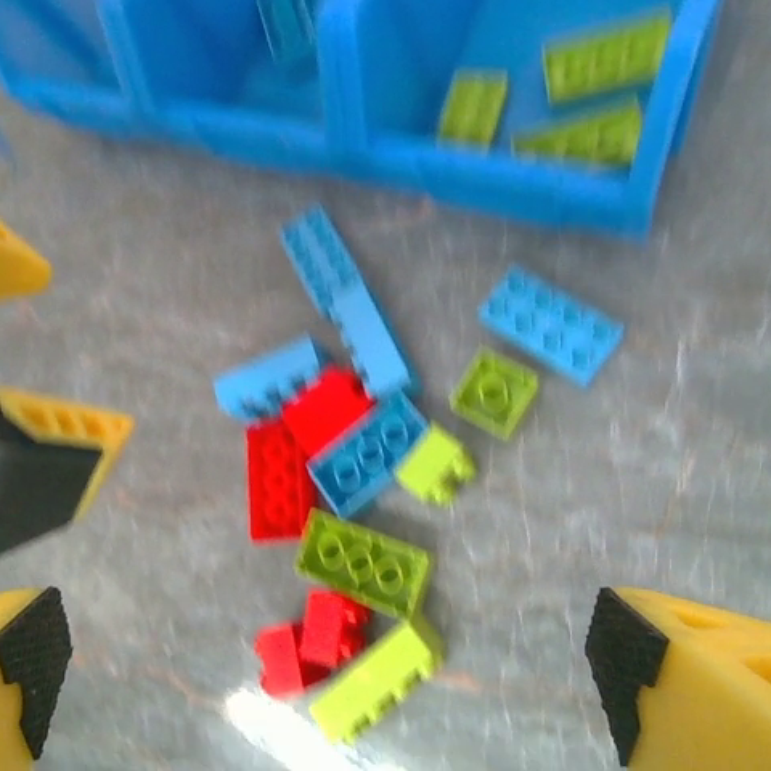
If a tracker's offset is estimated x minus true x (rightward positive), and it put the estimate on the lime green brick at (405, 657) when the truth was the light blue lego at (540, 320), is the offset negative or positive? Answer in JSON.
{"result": "negative"}

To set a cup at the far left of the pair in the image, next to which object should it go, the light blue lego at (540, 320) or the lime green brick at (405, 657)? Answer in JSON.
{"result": "the lime green brick"}

